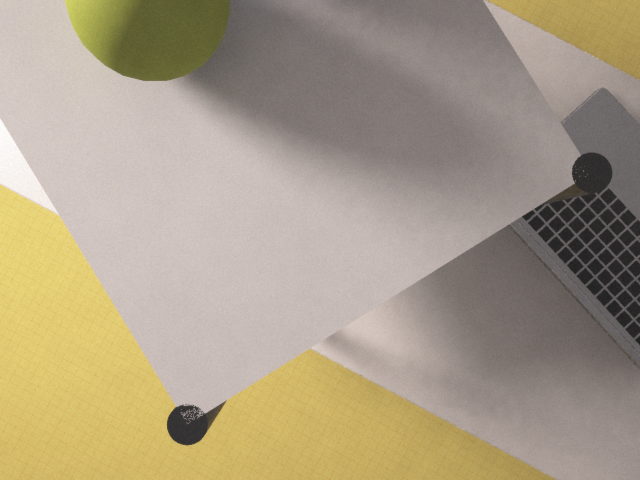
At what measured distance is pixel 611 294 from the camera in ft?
2.751

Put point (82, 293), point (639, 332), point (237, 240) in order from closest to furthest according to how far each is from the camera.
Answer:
point (237, 240), point (639, 332), point (82, 293)

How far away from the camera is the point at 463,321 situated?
33.44 inches

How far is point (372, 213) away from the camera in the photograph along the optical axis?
26.2 centimetres

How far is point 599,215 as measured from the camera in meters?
0.841

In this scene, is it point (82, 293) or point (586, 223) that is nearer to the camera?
point (586, 223)

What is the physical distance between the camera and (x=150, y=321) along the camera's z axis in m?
0.261

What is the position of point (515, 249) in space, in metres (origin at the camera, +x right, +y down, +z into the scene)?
(0.263, 0.013, 0.852)

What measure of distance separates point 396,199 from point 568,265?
0.650 meters

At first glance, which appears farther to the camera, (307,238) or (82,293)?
(82,293)

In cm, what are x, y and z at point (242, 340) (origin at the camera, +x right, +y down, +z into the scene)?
(-3.2, 4.1, 26.1)

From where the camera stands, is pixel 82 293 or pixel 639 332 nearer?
pixel 639 332

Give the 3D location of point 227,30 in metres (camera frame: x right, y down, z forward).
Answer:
(-0.039, -0.087, 0.264)

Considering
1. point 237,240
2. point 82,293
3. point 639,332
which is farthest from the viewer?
point 82,293

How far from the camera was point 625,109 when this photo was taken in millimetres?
846

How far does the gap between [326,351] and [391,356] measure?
8.7cm

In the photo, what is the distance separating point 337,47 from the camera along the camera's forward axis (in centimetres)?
26.4

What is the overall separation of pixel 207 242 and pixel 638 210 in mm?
747

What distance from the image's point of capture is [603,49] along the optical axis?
1.642 m

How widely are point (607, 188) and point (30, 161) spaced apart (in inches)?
30.21

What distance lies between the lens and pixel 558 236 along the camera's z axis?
840 millimetres

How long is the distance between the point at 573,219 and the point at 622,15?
3.526 feet

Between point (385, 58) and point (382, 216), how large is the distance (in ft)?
0.217
